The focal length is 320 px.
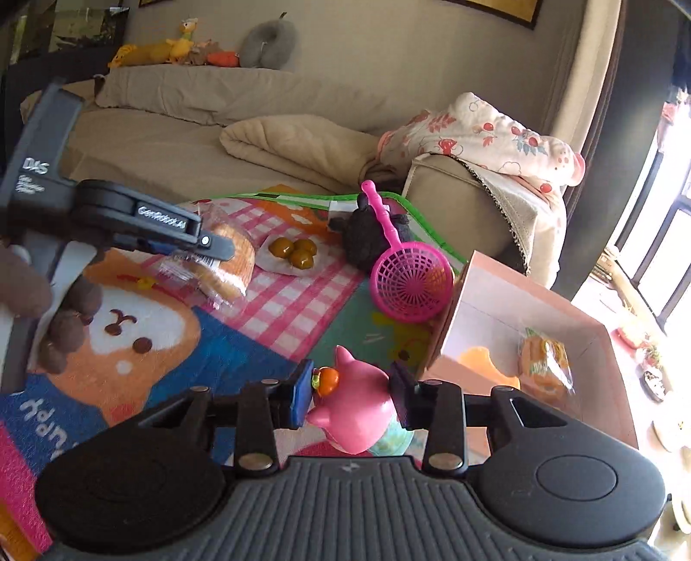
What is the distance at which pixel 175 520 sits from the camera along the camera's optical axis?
3.6 cm

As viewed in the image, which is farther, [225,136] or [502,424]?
[225,136]

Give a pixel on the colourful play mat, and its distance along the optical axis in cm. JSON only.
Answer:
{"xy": [242, 353], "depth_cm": 23.5}

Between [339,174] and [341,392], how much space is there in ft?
2.10

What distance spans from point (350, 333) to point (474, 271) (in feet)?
0.53

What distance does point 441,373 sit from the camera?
192mm

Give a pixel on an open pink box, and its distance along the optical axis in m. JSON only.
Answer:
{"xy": [540, 297], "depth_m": 0.324}

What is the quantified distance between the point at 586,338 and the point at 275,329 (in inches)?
13.94

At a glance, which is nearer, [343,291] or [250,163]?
[343,291]

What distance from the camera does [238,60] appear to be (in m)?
1.18

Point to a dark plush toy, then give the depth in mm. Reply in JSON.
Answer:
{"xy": [367, 233], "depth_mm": 337}

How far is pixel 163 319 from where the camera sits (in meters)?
0.23

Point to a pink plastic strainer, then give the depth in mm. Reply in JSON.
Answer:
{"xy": [410, 281], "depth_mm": 335}

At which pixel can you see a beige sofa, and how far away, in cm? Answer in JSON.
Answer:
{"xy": [172, 143], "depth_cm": 83.5}

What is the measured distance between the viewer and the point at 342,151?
2.236 ft

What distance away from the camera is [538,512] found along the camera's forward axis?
38mm

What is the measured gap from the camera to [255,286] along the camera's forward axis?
0.30 metres

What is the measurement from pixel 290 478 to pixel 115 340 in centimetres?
22.9

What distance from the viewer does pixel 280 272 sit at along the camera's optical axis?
12.87 inches

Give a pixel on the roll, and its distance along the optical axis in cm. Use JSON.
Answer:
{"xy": [233, 263], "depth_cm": 24.3}

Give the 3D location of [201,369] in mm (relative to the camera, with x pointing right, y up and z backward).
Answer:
(-109, -57, -212)

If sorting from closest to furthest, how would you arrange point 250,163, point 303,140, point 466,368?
point 466,368
point 303,140
point 250,163

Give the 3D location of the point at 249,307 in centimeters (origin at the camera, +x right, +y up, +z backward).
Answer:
(-9.0, -1.4, -27.7)
